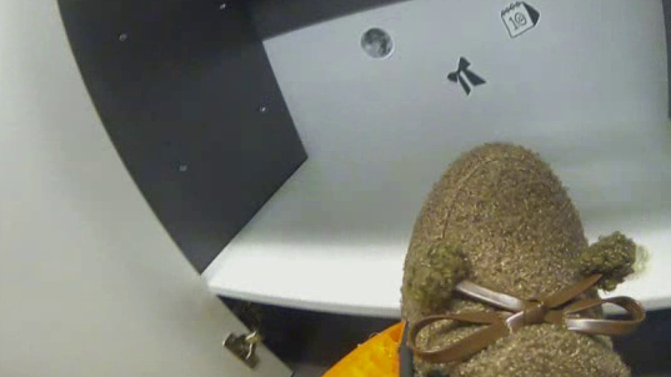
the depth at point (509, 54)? around 0.398 m
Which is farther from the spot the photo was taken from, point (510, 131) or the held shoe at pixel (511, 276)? point (510, 131)
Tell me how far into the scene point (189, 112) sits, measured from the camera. around 0.406 m
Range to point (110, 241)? around 0.299 m
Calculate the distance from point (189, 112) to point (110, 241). around 0.180 m
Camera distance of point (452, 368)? around 0.099 m
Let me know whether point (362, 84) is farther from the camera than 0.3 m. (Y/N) Y
